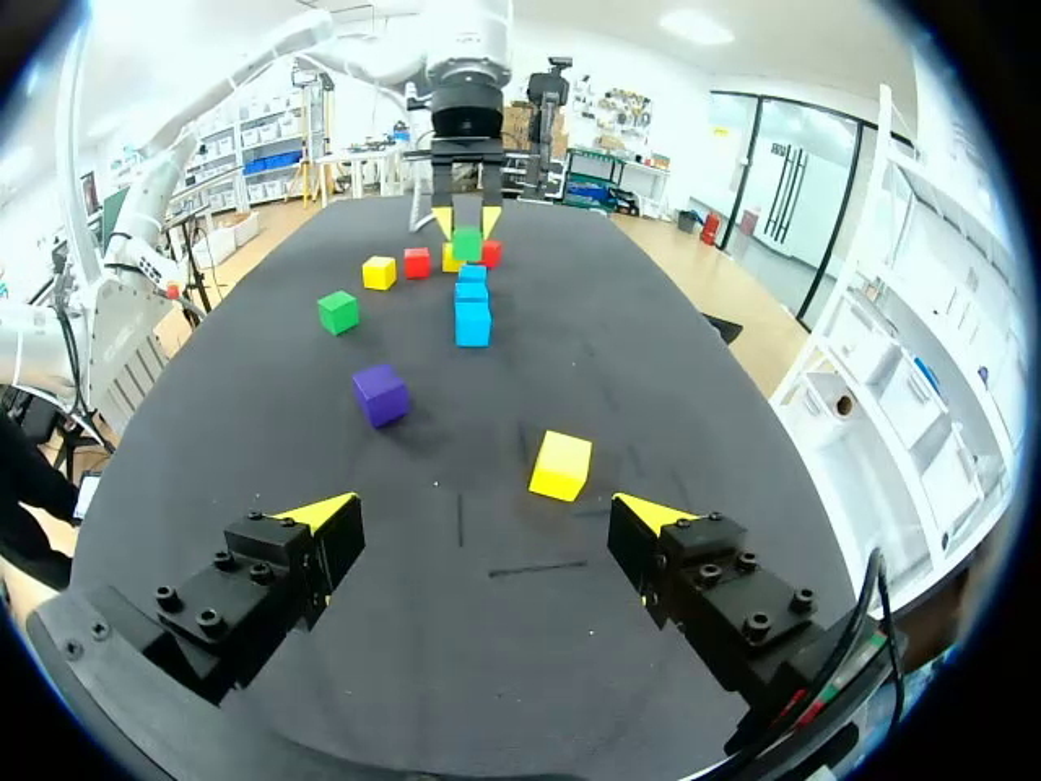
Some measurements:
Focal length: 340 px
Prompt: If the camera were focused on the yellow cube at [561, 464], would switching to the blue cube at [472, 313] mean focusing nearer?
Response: no

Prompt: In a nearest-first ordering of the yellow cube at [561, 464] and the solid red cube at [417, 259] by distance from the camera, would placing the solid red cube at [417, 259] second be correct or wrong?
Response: correct

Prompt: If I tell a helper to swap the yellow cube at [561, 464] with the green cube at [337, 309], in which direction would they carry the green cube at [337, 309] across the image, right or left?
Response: right

